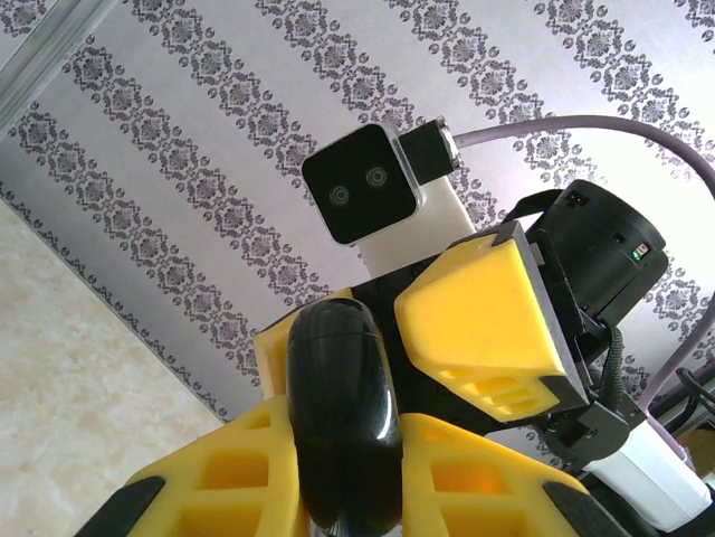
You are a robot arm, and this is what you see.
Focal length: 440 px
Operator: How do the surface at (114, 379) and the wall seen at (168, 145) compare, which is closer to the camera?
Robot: The surface at (114, 379)
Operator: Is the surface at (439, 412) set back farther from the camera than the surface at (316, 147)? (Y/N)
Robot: N
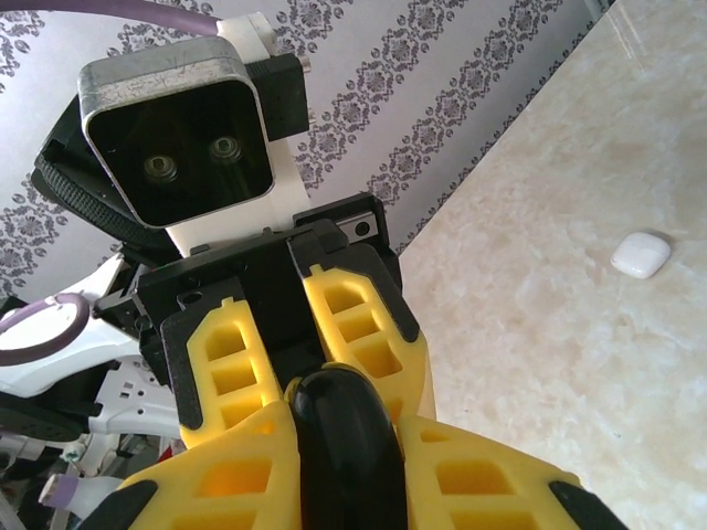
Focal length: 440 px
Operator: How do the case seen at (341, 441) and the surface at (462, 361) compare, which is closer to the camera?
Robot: The case seen at (341, 441)
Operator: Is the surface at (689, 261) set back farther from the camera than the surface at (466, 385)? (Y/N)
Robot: N
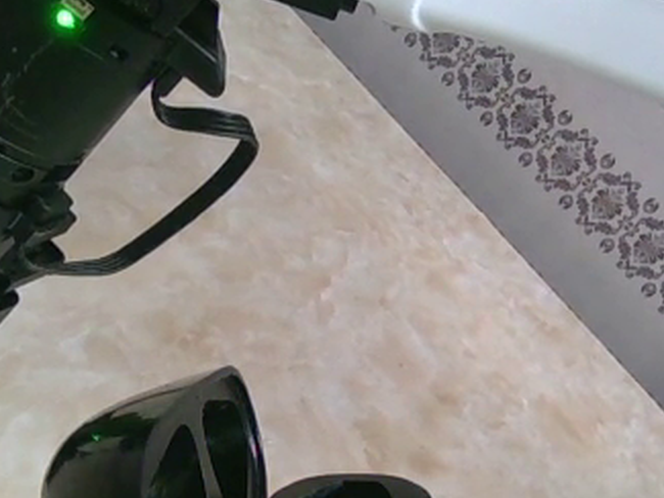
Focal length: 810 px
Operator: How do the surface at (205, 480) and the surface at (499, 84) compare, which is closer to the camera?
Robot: The surface at (205, 480)
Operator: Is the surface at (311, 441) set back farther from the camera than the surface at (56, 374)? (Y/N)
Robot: Y
